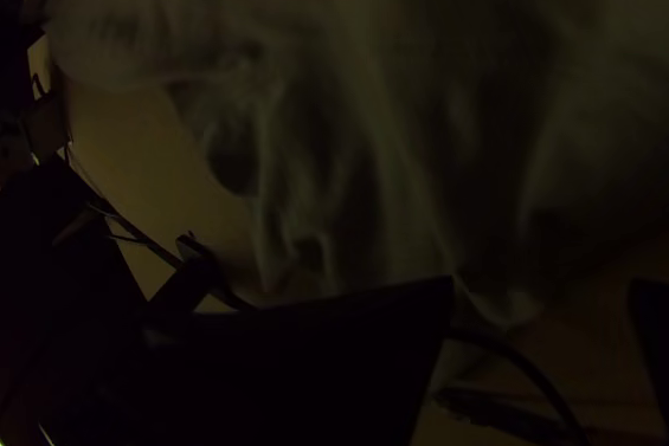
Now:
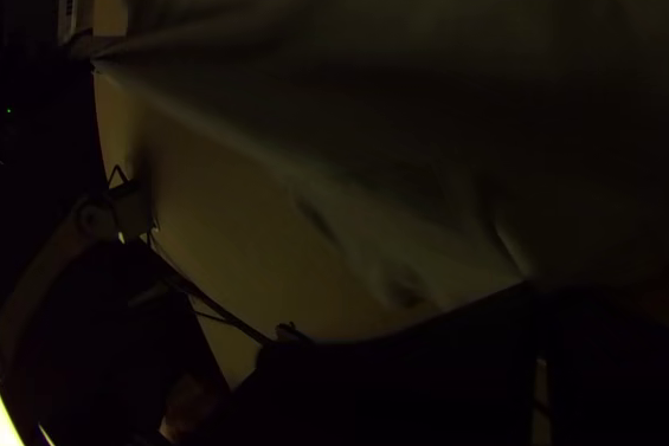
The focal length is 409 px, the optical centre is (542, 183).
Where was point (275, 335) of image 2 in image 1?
[178, 251]
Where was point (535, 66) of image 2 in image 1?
out of view
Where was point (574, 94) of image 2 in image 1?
out of view
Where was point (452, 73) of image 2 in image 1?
out of view
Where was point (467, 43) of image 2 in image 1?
out of view
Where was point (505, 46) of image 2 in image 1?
out of view
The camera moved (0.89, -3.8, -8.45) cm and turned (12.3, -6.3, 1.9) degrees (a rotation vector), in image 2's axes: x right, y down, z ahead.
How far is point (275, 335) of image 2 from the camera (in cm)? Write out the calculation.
Same point in image 1: (178, 251)
Lens distortion: too large to triangulate
Depth: about 30.3 cm
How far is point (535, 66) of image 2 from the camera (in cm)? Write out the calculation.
Same point in image 1: out of view, so can't triangulate
Depth: about 13.5 cm
